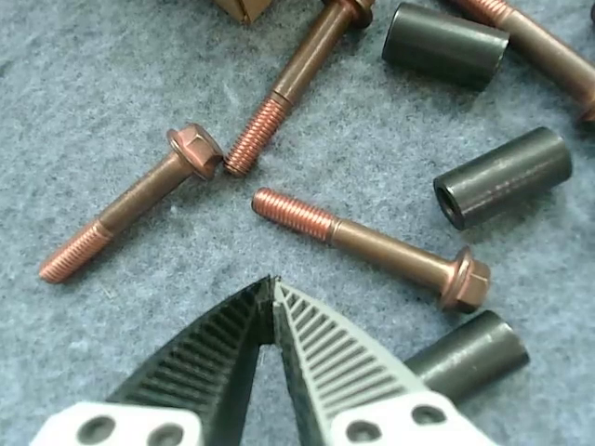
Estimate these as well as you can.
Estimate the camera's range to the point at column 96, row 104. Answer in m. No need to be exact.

About 0.16m from the camera.

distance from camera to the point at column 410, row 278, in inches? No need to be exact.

Roughly 5in.

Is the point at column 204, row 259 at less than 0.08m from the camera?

no

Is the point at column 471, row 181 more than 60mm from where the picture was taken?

yes

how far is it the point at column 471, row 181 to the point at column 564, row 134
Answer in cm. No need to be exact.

Best guess: 4cm.

